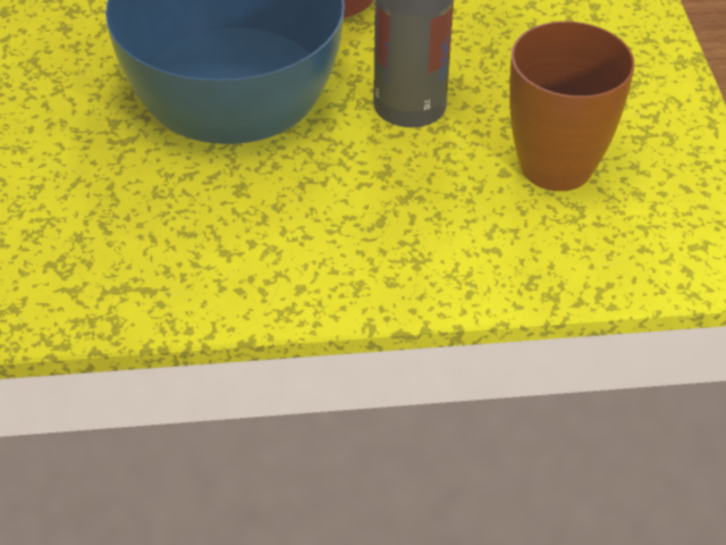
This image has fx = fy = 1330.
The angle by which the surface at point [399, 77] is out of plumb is 0°.
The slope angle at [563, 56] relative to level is 85°.
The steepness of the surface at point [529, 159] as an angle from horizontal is 76°.
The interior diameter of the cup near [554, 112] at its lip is 0.07 meters.
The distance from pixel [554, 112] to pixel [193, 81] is 0.23 meters.
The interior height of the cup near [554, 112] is 0.08 meters.
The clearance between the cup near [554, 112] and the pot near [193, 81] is 0.12 meters.
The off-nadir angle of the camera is 43°.
